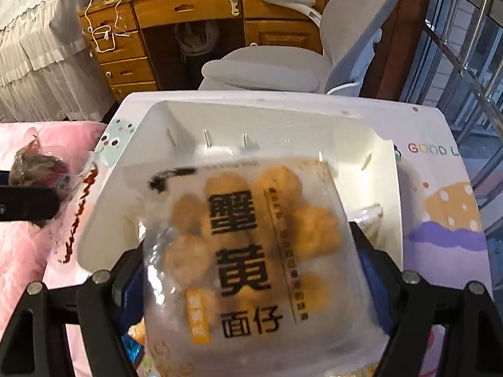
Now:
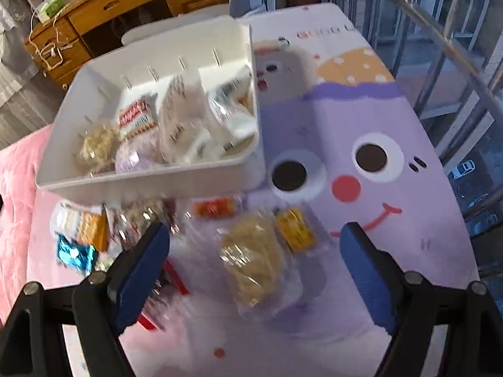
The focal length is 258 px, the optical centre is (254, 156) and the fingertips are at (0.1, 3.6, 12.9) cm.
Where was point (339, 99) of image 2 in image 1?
[437, 245]
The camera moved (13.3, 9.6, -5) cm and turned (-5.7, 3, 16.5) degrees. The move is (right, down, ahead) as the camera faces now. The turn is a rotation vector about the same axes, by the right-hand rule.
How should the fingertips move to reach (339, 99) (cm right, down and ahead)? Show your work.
Match in image 1: (437, 245)
Lens distortion: too large to triangulate
Estimated depth ≈ 33.1 cm
Right of the camera ≈ 11.6 cm
Down from the camera ≈ -7.7 cm
From the fingertips = (right, down, depth) - fingertips = (11.6, -7.7, 33.1) - (0.1, 3.6, 12.9) = (11.5, -11.3, 20.2) cm
If I closed now, would that point be between the fingertips? no
